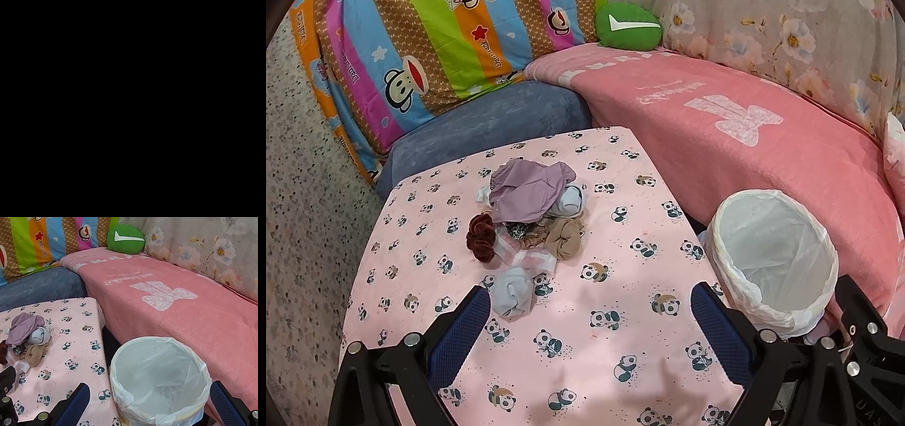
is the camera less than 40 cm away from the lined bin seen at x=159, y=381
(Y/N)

N

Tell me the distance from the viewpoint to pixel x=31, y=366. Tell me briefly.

32.3 cm, roughly.

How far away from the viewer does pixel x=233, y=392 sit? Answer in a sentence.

It's about 29.0 cm away.

